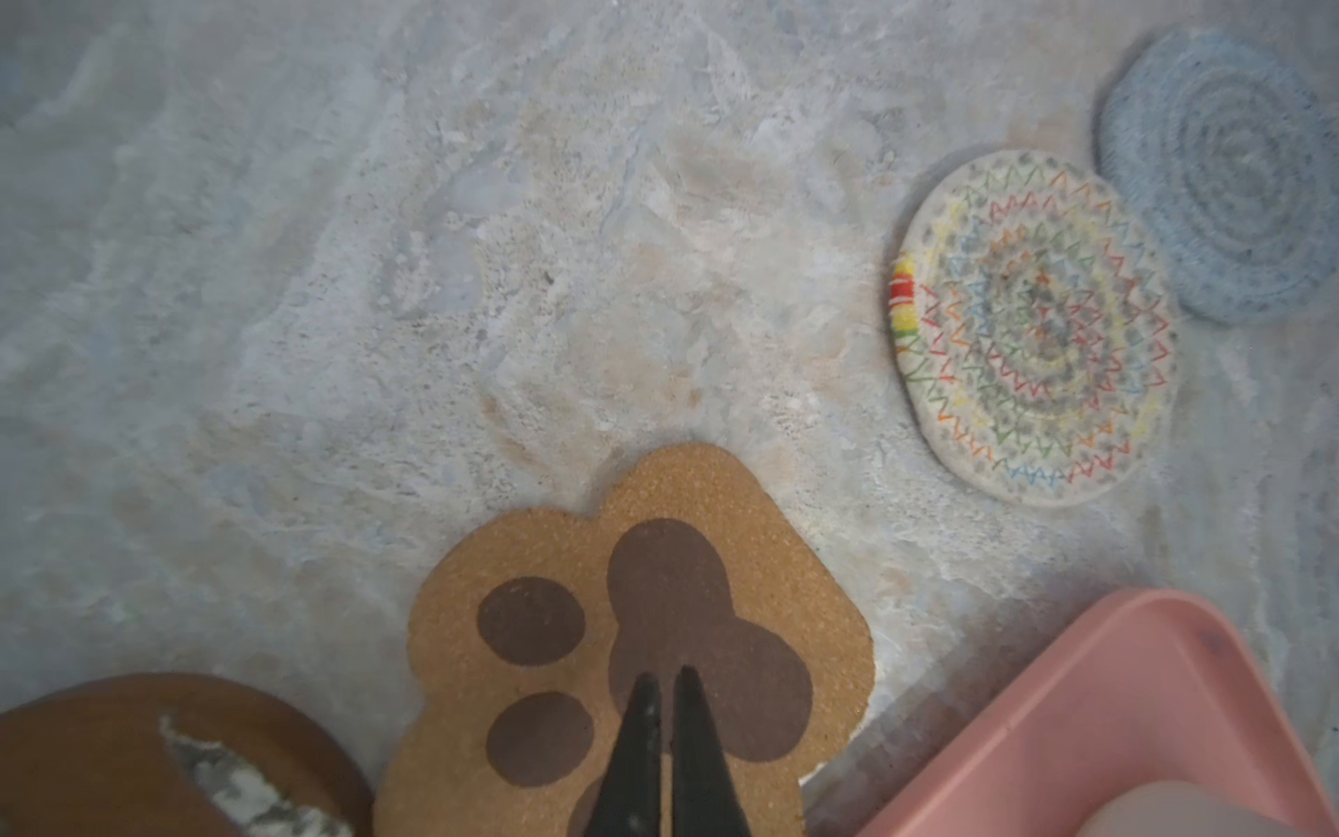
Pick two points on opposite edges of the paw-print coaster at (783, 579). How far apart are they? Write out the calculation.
Real span ≈ 11.5 cm
Opposite edges: (408, 639), (872, 639)
Apparent span = 872 − 408 = 464 px
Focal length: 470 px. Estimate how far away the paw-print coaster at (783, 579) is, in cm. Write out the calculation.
Distance from the camera = focal length × real span ÷ apparent span = 470 × 11.5 ÷ 464 = 11.6 cm
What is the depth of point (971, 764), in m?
0.119
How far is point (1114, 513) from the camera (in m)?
0.150
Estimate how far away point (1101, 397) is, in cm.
14.5
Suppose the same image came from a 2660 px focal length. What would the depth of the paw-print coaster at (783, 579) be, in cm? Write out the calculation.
Distance from the camera = focal length × real span ÷ apparent span = 2660 × 11.5 ÷ 464 = 65.9 cm
